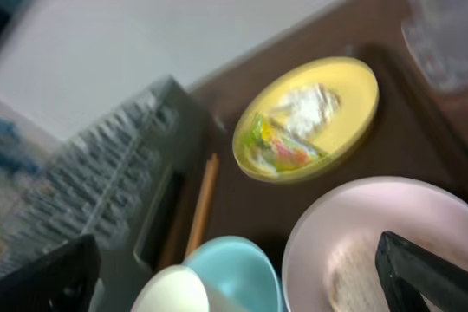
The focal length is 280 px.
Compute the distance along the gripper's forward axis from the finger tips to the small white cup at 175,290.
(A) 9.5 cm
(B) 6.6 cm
(B) 6.6 cm
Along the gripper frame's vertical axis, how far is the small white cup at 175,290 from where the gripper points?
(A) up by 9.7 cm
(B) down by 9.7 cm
(B) down by 9.7 cm
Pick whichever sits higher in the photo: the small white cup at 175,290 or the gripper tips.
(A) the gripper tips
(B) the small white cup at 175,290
(A) the gripper tips
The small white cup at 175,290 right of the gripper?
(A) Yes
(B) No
(B) No
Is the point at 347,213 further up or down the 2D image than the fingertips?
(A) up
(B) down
(A) up
